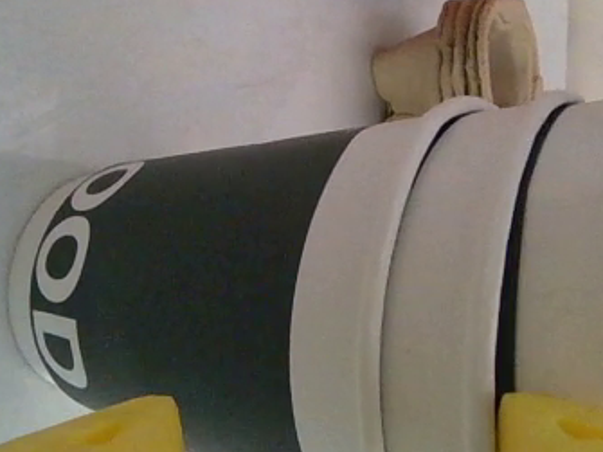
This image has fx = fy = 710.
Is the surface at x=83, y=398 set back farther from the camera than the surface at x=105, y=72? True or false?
false

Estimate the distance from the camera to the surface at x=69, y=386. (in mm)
162 mm

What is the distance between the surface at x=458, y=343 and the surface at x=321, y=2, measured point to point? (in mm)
242 mm

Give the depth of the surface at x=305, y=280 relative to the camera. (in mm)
100 mm

